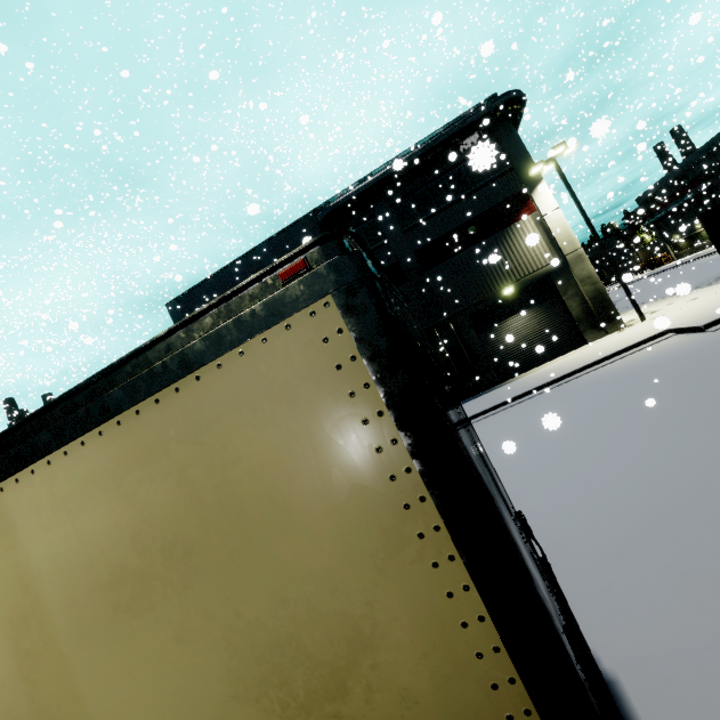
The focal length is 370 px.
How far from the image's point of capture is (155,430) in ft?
5.46

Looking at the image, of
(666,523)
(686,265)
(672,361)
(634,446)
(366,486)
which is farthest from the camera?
(686,265)

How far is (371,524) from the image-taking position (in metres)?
1.44

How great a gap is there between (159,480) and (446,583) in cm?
131

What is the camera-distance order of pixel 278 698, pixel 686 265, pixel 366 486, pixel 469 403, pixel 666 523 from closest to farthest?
pixel 366 486
pixel 278 698
pixel 666 523
pixel 469 403
pixel 686 265

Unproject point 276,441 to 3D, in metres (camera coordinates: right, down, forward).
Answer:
(-0.35, 0.34, 1.53)

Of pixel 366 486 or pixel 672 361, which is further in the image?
pixel 672 361

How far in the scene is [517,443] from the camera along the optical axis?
1084 cm

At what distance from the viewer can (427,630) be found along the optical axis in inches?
55.2

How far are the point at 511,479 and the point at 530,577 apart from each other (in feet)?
25.7

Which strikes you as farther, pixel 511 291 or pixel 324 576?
pixel 511 291

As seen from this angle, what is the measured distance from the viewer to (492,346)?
71.0 ft

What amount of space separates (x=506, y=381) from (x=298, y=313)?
21346 millimetres

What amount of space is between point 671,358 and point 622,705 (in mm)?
11804

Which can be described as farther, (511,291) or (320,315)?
(511,291)

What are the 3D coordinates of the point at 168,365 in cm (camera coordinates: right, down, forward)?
(-85, 3, 162)

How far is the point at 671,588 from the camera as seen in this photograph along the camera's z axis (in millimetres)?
3972

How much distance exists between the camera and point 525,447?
10164 mm

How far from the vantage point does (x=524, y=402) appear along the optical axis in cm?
1535

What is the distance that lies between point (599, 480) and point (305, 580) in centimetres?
712

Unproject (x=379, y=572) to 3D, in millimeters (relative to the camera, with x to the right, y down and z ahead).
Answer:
(76, 838, 1440)

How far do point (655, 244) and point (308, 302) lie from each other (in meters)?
85.0

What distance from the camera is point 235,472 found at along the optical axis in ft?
5.17
